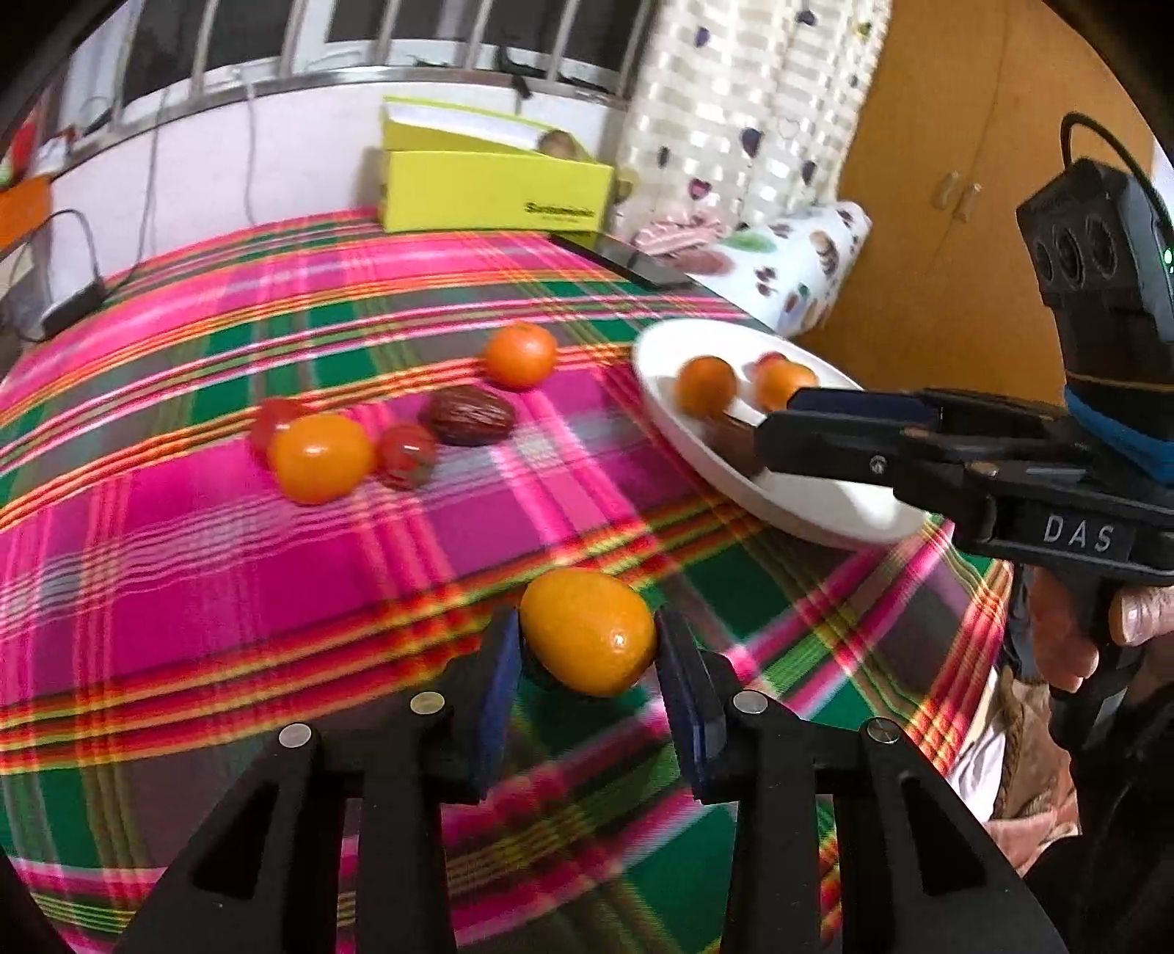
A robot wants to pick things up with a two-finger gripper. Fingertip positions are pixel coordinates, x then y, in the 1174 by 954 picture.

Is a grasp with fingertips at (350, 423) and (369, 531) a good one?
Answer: Yes

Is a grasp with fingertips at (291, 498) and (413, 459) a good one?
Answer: No

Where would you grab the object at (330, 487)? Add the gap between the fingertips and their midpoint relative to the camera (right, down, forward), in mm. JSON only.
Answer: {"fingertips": [[266, 509], [448, 451]], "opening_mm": 77, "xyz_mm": [-86, -8, 156]}

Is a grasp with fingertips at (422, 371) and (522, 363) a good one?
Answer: No

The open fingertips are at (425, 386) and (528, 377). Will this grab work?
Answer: No

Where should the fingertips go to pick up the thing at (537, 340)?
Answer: [[467, 374], [566, 371]]

